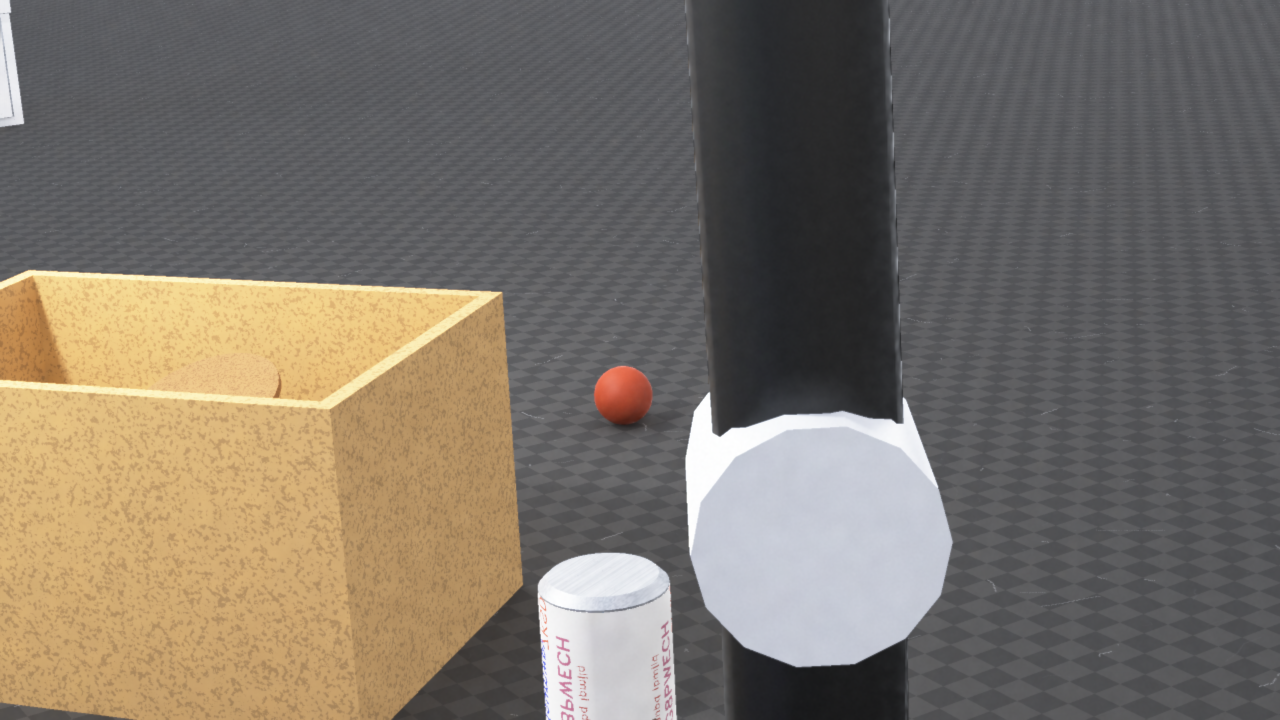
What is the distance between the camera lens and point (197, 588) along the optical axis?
1007 mm

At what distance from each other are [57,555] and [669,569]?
34.3 cm

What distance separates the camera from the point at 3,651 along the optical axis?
1059 mm

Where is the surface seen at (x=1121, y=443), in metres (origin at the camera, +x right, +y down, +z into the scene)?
(0.309, 0.054, 1.355)

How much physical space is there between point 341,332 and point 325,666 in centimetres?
23.1

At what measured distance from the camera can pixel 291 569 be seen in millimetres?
985

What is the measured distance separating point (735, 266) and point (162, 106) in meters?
2.199

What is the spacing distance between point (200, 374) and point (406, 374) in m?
0.167

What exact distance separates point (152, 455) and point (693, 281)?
851 mm

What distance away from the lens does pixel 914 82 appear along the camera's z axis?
8.737ft

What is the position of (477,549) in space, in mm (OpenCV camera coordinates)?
(-86, 101, 1119)

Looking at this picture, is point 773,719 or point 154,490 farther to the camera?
point 154,490

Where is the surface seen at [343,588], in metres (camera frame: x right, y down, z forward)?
(-0.138, 0.106, 0.979)

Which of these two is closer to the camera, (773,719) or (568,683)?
(773,719)

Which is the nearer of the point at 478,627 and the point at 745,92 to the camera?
the point at 745,92

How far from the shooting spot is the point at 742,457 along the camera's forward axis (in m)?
0.687

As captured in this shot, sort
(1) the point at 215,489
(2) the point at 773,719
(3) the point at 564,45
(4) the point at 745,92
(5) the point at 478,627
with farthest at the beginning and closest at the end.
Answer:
(3) the point at 564,45
(5) the point at 478,627
(1) the point at 215,489
(2) the point at 773,719
(4) the point at 745,92

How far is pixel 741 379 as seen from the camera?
703 mm

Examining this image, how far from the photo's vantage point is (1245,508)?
1238mm

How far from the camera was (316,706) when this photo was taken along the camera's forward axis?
1004mm

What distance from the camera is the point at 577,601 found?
826mm

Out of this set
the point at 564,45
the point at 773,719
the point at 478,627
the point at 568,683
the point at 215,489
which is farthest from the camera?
the point at 564,45

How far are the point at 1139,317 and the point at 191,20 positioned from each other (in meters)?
2.337
